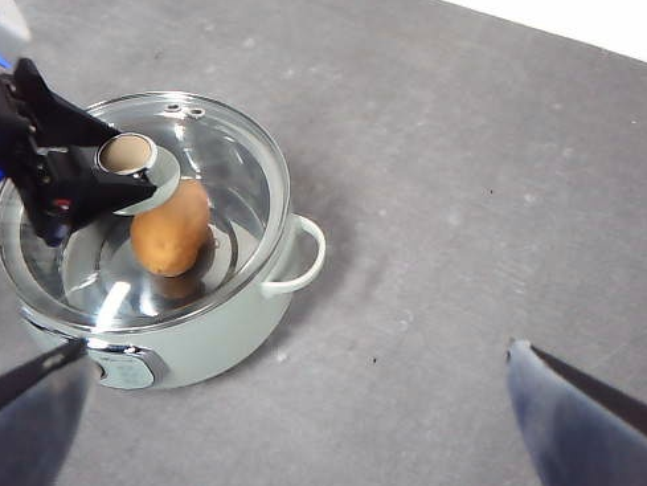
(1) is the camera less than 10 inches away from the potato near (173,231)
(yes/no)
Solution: no
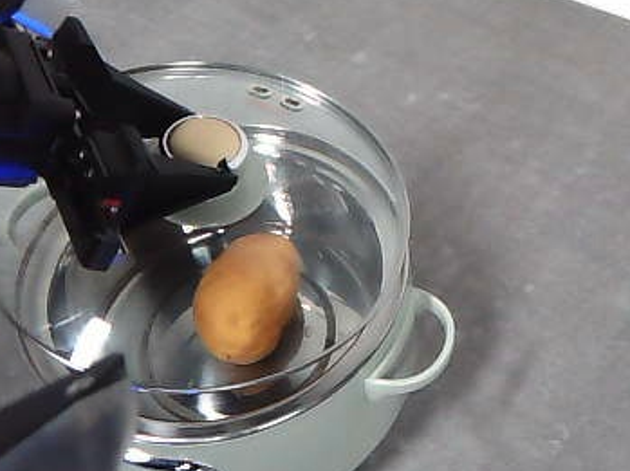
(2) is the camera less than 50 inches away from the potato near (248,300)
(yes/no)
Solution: yes
